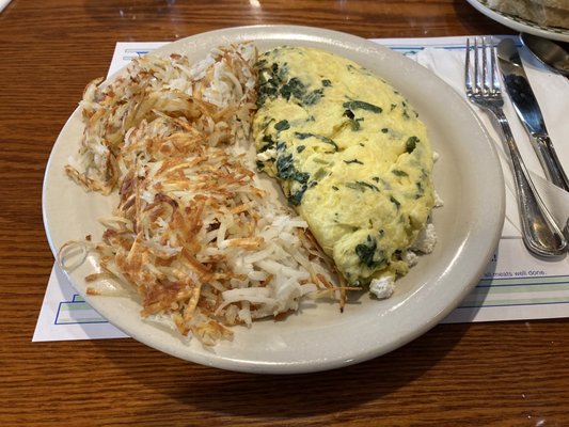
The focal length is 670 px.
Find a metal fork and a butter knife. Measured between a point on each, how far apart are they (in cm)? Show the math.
Metal fork: pixel (526, 192), depth: about 47.0 cm
Butter knife: pixel (530, 111), depth: about 53.0 cm
Gap across the image: about 7.0 cm
Depth gap = 53.0 - 47.0 = 6.0 cm
Total distance = sqrt(gap across the image^2 + depth gap^2) = sqrt(7.0^2 + 6.0^2) = 9.2 cm
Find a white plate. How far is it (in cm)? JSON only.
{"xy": [325, 320], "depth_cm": 39.7}
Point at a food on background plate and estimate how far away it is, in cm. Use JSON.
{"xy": [347, 161], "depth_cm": 44.2}
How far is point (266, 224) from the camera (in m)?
0.428
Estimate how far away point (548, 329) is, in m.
0.418
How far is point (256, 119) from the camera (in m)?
0.496
